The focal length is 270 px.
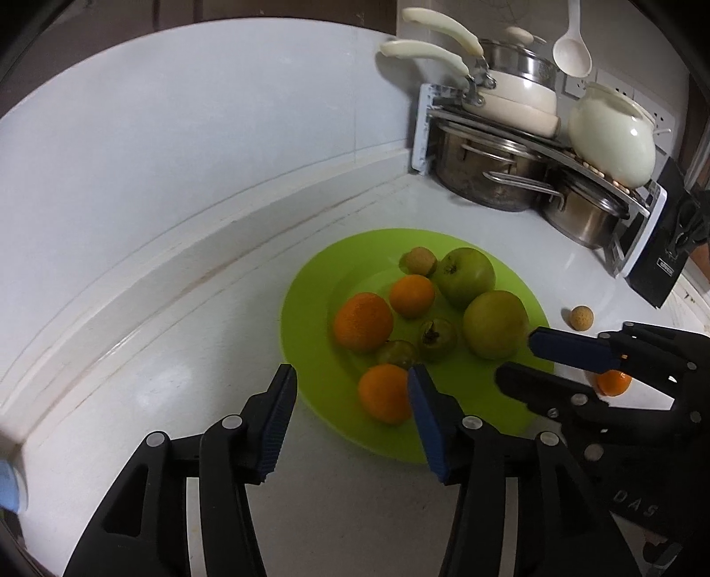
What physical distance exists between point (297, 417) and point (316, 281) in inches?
4.38

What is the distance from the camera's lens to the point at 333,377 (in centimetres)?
17.0

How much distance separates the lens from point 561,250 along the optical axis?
0.310 meters

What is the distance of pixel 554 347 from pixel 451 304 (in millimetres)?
103

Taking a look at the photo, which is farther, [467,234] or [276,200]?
[467,234]

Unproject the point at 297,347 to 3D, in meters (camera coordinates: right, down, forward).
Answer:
(-0.037, 0.031, 0.181)

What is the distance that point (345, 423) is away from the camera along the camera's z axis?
0.147 metres

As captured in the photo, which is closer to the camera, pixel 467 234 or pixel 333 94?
pixel 333 94

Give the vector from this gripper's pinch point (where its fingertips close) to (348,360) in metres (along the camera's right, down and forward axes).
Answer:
(-0.002, 0.006, 0.056)

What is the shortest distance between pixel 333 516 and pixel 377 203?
0.356 m

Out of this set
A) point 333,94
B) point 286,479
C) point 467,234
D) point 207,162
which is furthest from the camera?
point 467,234

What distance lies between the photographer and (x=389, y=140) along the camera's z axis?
38.3 cm

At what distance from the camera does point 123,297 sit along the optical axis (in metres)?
0.183

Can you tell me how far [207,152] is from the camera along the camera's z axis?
0.197 m

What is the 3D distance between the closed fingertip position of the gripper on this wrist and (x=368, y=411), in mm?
28

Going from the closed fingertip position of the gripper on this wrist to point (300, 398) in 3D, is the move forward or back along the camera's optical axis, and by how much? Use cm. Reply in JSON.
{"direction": "forward", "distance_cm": 4.5}

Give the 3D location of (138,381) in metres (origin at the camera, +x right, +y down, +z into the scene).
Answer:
(-0.180, 0.067, 0.171)

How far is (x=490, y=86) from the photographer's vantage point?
267 mm

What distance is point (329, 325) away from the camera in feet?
0.669

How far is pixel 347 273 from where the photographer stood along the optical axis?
9.47 inches

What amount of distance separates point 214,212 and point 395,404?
0.236 m

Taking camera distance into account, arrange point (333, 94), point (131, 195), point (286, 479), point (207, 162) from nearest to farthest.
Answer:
point (286, 479)
point (131, 195)
point (207, 162)
point (333, 94)

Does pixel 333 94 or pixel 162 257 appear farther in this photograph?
pixel 333 94

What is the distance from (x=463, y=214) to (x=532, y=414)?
29.3 centimetres

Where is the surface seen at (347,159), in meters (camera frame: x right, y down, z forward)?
(-0.006, -0.196, 0.341)

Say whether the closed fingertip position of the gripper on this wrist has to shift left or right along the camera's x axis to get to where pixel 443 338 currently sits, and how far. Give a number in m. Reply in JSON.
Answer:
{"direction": "right", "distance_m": 0.062}

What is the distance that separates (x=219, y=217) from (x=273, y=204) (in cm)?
6.2
